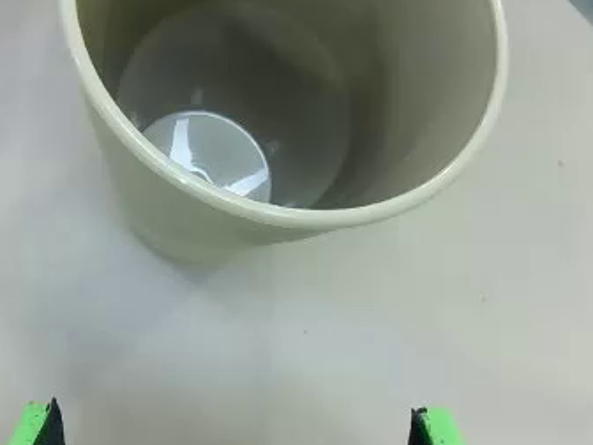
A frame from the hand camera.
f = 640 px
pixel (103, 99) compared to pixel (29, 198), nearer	Pixel (103, 99).
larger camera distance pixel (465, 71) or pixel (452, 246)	Pixel (452, 246).
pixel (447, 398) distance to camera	0.273 m.
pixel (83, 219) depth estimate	0.241 m.
